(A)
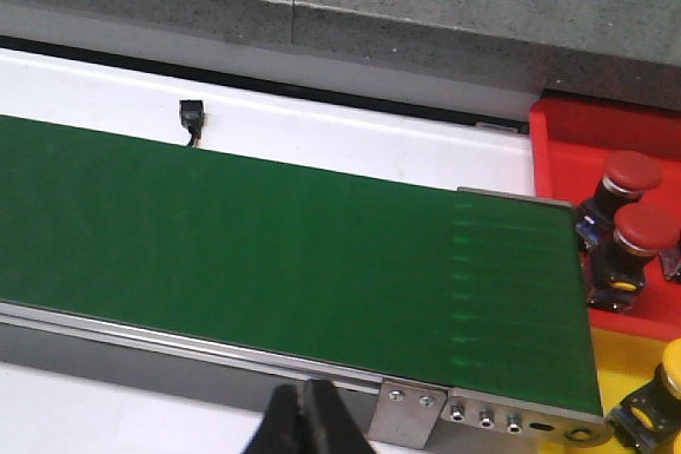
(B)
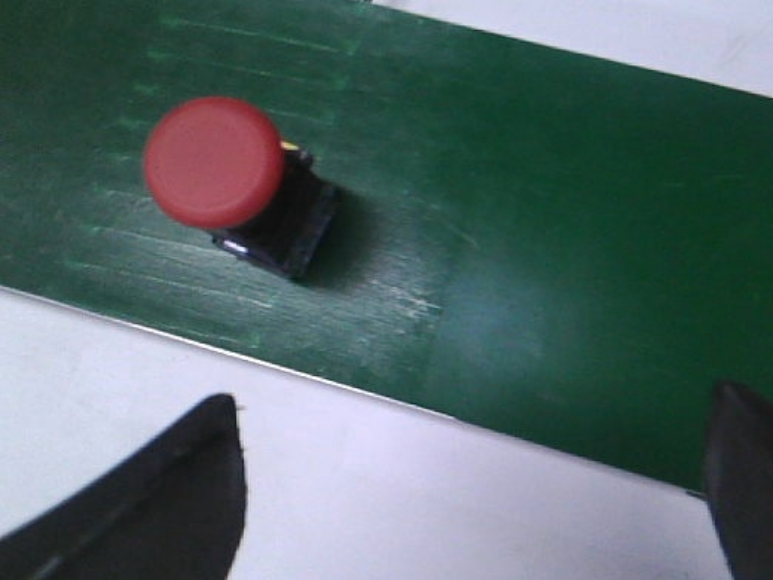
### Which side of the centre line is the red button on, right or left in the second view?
left

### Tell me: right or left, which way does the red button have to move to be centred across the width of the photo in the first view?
left

